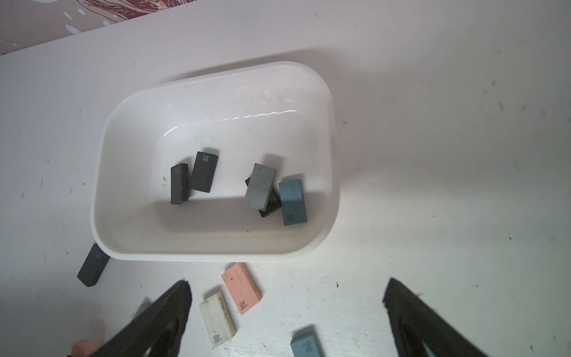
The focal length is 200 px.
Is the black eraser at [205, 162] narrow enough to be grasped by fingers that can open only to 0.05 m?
Yes
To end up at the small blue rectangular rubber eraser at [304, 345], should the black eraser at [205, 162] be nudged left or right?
Right
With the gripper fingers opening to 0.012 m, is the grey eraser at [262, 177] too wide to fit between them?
Yes
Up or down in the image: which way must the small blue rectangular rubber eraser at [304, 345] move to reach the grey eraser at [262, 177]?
Up
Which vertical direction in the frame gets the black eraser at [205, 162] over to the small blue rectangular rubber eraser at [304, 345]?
Down
